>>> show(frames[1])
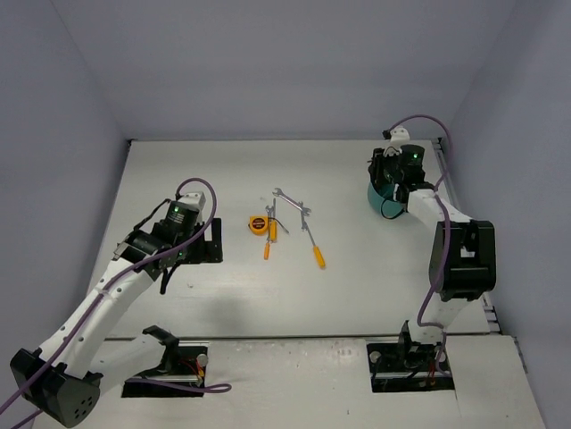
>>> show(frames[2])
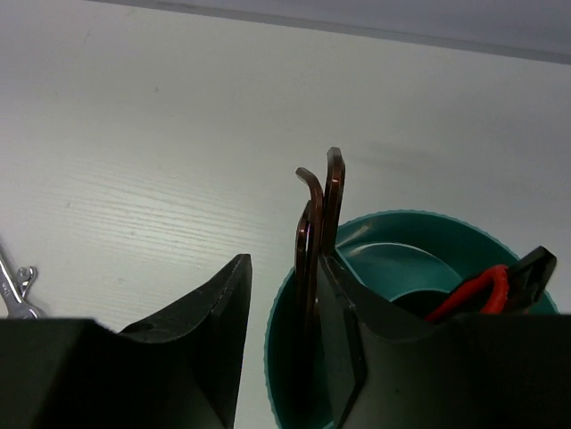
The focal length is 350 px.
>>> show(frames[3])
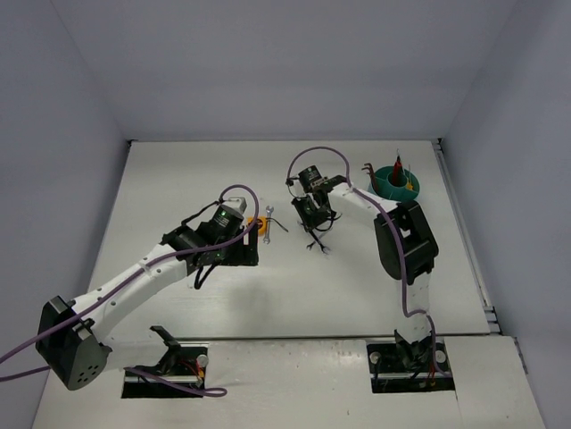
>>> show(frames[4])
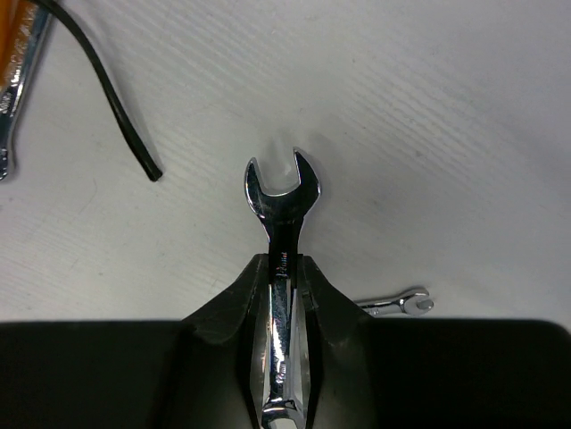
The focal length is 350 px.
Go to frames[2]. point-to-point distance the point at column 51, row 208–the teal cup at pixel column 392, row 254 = 28.2 cm
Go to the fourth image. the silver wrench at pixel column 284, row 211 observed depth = 13.7 cm
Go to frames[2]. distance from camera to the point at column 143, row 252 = 28.6 cm
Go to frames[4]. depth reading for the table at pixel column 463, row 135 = 13.1 cm
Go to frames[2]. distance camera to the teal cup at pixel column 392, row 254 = 22.8 cm
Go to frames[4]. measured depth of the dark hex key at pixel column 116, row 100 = 13.1 cm
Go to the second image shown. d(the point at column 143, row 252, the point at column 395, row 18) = 31.6 cm
